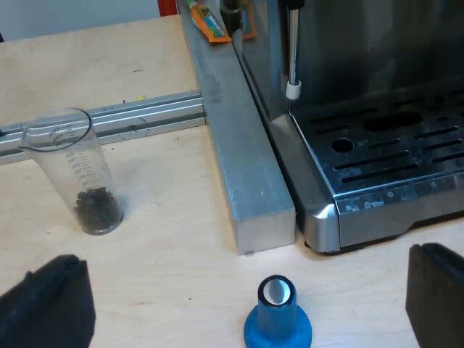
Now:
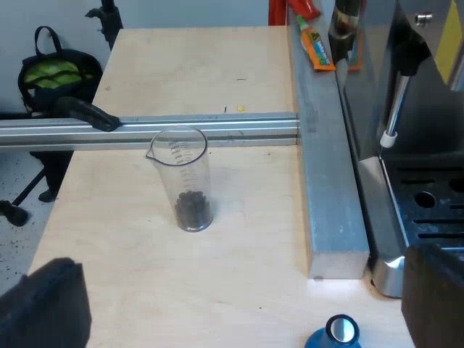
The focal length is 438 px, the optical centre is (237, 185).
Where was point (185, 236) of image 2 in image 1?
[94, 241]
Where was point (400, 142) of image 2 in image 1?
[307, 94]
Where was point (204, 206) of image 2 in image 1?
[109, 202]
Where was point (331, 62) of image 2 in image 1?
[226, 34]
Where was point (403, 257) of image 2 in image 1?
[330, 206]
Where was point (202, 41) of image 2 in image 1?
[91, 41]
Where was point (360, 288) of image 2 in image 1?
[295, 253]
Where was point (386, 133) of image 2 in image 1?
[289, 83]
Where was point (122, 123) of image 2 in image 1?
[4, 133]
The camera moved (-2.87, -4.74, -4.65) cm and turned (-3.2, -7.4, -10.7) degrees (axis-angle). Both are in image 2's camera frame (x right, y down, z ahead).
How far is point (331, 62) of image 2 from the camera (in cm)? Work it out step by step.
Match in image 1: (226, 34)
Lens distortion: small
Corrected for the turn = (226, 34) rotated by (3.2, 7.4, 10.7) degrees = (314, 11)
Shift in y = 11 - 62 = -51 px
Pixels from centre = 11 - 185 = -174 px
Depth = (focal length · move down - pixels from centre · move ahead) / shift = (438 · (-4.74) - (-174) · (-4.65)) / (-51) = (-2076.12 - 809.1) / (-51) = -2885.22 / (-51) = 56.6 cm
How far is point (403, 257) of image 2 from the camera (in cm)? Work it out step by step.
Match in image 1: (330, 206)
Lens distortion: small
Corrected for the turn = (330, 206) rotated by (3.2, 7.4, 10.7) degrees = (387, 205)
Shift in y = 205 - 257 = -52 px
Pixels from centre = 205 - 185 = 20 px
Depth = (focal length · move down - pixels from centre · move ahead) / shift = (438 · (-4.74) - 20 · (-4.65)) / (-52) = (-2076.12 - (-93)) / (-52) = -1983.12 / (-52) = 38.1 cm
